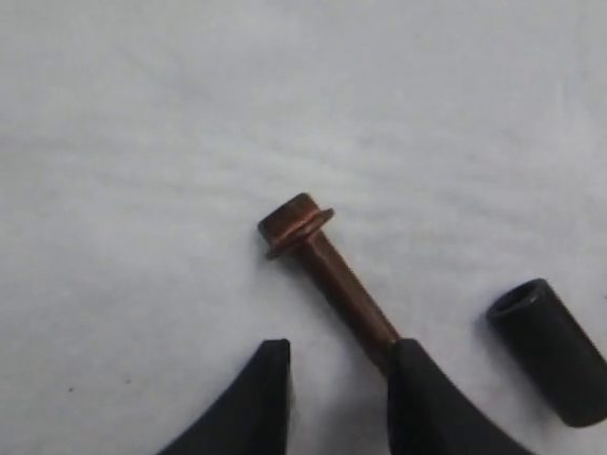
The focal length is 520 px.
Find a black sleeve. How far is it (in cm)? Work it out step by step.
Location: (554, 351)
Edge pixels: (528, 376), (586, 333)
Span in the image = sqrt((586 - 528)**2 + (376 - 333)**2) = 72 px
Actual span ~ 1.8 cm
Distance from the camera = focal length * actual span / span in the image = 520 * 1.8 / 72 = 13.0 cm
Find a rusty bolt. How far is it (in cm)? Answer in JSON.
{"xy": [314, 262], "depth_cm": 12.2}
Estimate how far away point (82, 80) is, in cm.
12.8
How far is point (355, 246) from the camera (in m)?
0.134
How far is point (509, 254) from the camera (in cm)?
14.1
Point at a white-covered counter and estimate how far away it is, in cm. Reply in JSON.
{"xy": [157, 127], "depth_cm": 13.0}
